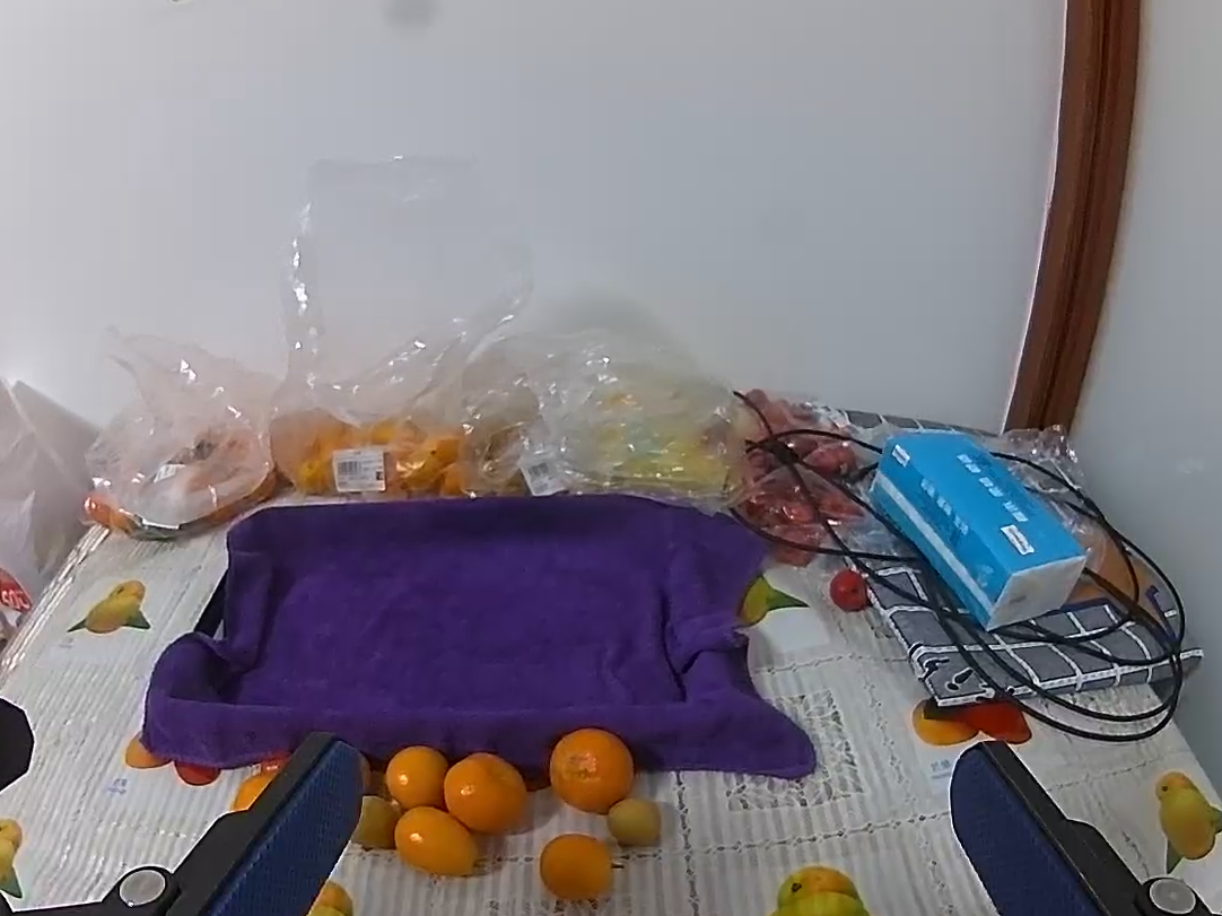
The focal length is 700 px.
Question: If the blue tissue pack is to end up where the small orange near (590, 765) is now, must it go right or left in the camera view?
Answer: Left

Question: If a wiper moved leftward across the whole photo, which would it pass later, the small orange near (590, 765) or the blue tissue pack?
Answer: The small orange

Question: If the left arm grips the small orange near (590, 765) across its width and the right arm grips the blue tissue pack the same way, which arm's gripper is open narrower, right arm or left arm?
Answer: Left arm

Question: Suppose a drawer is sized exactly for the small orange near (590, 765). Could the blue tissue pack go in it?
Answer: No

